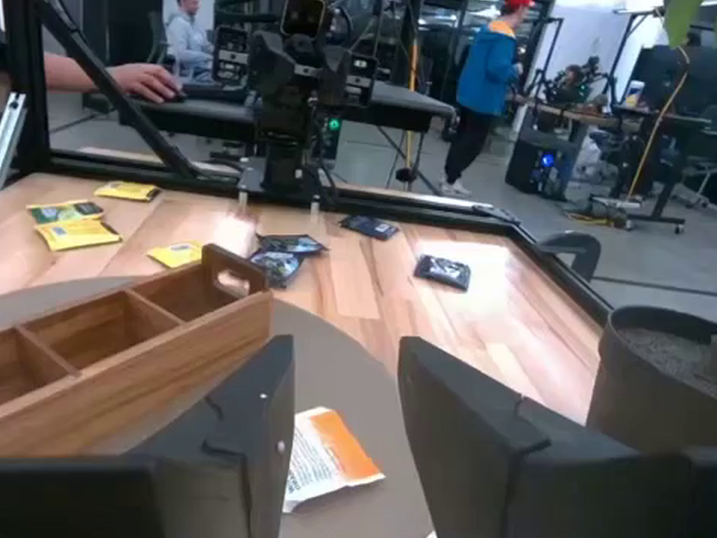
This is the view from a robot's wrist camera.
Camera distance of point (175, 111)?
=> It's about 100.5 centimetres away.
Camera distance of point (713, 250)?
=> It's about 441.0 centimetres away.
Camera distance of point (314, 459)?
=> It's about 28.8 centimetres away.
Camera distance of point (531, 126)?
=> It's about 507.2 centimetres away.
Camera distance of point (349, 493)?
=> It's about 28.0 centimetres away.
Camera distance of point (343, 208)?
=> It's about 75.4 centimetres away.
